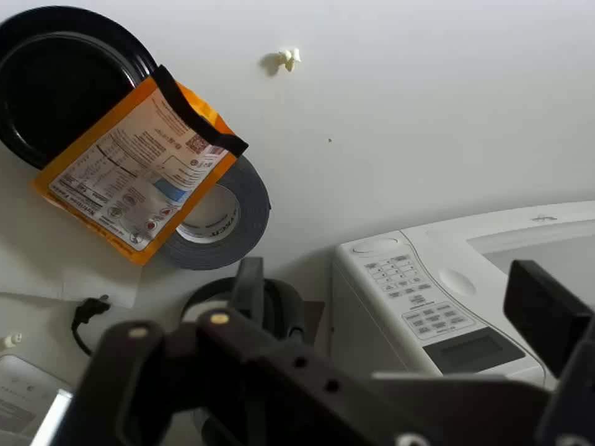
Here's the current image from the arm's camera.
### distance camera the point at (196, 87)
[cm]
It's 50.8cm away.

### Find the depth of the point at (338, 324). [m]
Approximately 0.680m.

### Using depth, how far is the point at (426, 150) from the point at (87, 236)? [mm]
roughly 453mm

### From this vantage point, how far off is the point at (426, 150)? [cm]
It's 62.8cm away.

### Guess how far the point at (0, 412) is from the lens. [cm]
Looks like 60.7cm.

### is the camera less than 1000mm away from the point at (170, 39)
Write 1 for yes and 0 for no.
1

